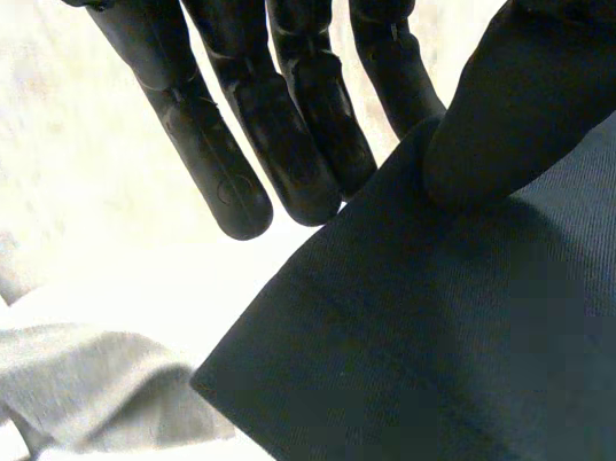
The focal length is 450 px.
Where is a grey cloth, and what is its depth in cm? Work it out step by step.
Location: (100, 385)
Endpoints: (109, 330), (117, 451)
Span in the image = sqrt((117 - 109)^2 + (451 - 330)^2) = 121 px
Actual span: about 9.1 cm
Depth = focal length * actual span / span in the image = 450 * 9.1 / 121 = 33.8 cm
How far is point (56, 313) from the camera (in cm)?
58.3
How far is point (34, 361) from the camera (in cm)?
34.0
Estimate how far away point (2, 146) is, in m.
0.569
